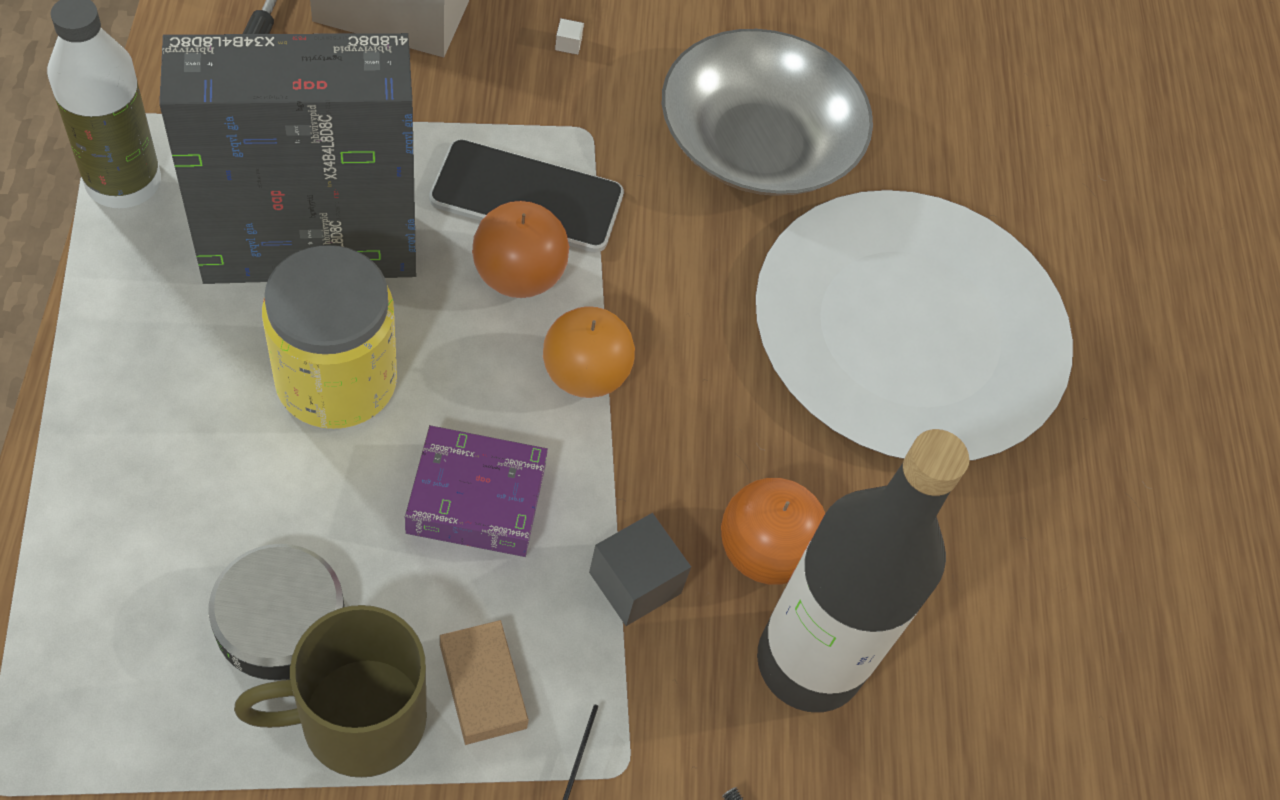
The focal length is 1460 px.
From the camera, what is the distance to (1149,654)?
3.406ft

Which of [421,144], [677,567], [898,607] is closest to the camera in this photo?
[898,607]

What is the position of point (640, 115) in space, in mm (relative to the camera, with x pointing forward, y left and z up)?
(1233, 0, 240)

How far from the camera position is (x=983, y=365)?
3.745 feet

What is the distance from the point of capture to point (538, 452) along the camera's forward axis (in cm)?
102.6

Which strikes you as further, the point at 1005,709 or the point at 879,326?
the point at 879,326

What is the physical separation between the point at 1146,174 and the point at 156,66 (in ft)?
2.767

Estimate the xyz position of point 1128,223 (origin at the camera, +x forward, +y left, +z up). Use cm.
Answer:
(123.8, -41.4, 15.0)

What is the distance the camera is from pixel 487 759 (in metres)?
0.943

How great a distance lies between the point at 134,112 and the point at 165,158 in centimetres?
9.9

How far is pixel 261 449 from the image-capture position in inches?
40.72

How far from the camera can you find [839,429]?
108.3 cm

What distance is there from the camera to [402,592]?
993mm

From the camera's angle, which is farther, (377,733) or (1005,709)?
(1005,709)

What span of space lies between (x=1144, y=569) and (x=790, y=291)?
13.24 inches

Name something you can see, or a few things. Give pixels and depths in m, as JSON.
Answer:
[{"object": "cube", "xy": [639, 569], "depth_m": 0.972}, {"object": "box", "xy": [291, 147], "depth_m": 0.975}]

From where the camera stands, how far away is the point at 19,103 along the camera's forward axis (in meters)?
2.186

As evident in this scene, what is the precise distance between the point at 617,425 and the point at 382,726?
1.035 ft
